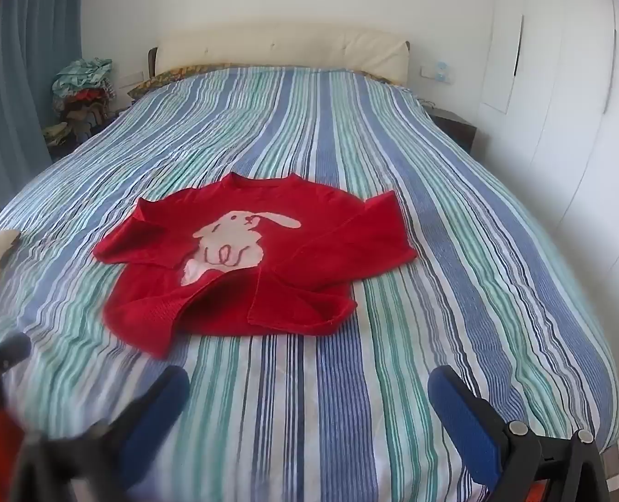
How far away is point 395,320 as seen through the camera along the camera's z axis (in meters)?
0.35

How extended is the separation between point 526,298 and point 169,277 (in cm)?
58.5

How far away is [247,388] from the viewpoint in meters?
0.27

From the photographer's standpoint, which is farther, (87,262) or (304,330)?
(87,262)

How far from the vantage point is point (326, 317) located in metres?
0.32

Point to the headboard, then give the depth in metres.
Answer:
[284, 53], 1.374 metres

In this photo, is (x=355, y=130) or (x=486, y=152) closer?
(x=355, y=130)

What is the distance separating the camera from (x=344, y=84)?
4.447 ft

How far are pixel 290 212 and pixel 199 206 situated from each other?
0.612ft

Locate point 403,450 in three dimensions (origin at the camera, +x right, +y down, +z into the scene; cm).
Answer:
(9.4, 19.2, 21.3)

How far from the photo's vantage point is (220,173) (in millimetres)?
638

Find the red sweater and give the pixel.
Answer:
(247, 264)

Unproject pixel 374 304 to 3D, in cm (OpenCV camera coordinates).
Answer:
(8.9, 7.2, 37.0)

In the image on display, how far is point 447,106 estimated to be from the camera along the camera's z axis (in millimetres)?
1706

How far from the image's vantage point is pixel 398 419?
0.796 ft

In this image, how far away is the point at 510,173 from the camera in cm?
137.6

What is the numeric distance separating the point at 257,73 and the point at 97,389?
5.445 feet

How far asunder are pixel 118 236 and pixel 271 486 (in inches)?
17.39
